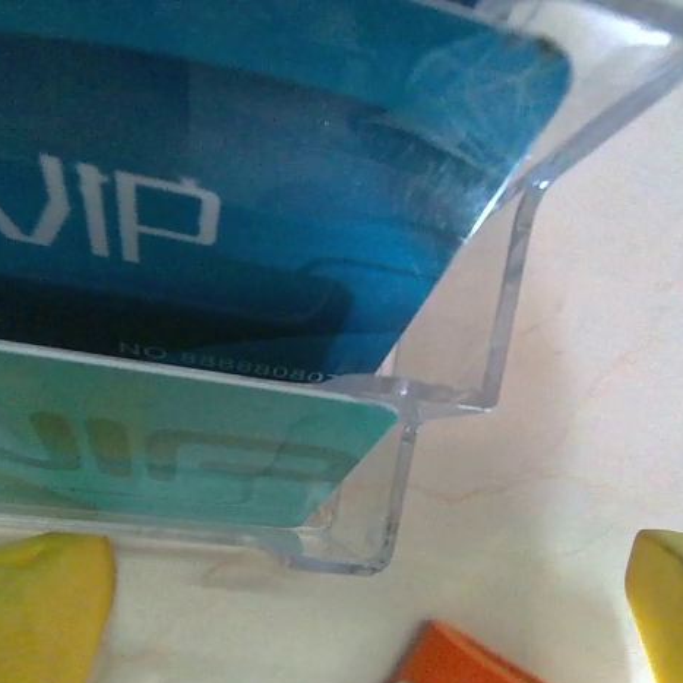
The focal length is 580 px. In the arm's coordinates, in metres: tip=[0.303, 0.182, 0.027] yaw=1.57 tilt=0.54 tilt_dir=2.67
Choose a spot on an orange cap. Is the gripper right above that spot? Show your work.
Orange cap: pixel (449, 669)
Spot straight below the gripper: (355, 535)
Gap right in the image ≈ 0.015 m
Gap up in the image ≈ -0.023 m
Image right, in the arm's axes = (cos(yaw), sin(yaw)) = (cos(1.57), sin(1.57)) = (0.001, 1.000)
Image up, in the arm's axes = (-sin(yaw), cos(yaw)) = (-1.000, 0.001)
Move = gap right × image right + gap up × image up = 0.015 × (0.001, 1.000) + (-0.023) × (-1.000, 0.001) = (0.023, 0.015) m
Target = tip + move = (0.303, 0.182) + (0.023, 0.015) = (0.326, 0.197) m
Length of the move = √(0.023² + 0.015²) = 0.027 m
Lined up (within 0.02 m)? 0.027 ≥ 0.02, so no
